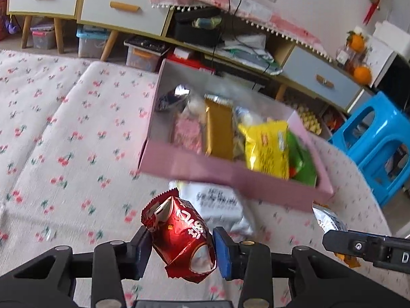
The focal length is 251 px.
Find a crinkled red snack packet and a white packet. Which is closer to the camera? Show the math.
Crinkled red snack packet: pixel (181, 240), depth ~ 13.5 cm
White packet: pixel (217, 204), depth ~ 23.3 cm
Depths: 13.5 < 23.3
Answer: crinkled red snack packet
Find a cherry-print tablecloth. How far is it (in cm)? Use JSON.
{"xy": [16, 147], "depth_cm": 22.6}
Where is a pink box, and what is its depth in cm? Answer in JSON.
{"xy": [234, 177], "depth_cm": 26.1}
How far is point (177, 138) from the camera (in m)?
0.269
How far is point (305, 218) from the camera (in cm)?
30.1
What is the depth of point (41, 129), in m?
0.252
